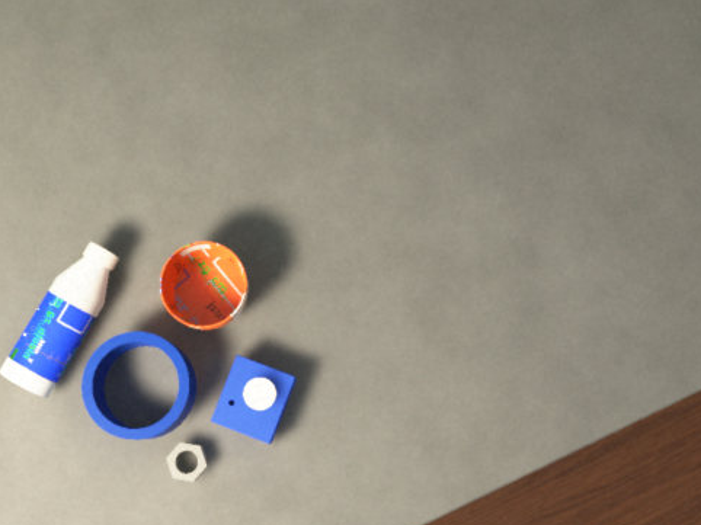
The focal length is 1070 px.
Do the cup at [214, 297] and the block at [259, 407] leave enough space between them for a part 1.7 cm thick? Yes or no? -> Yes
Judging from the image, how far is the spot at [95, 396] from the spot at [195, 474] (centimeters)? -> 11.3 cm
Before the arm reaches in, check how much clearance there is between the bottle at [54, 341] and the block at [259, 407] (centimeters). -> 13.1 cm
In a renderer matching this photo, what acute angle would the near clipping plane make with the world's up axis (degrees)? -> 81°
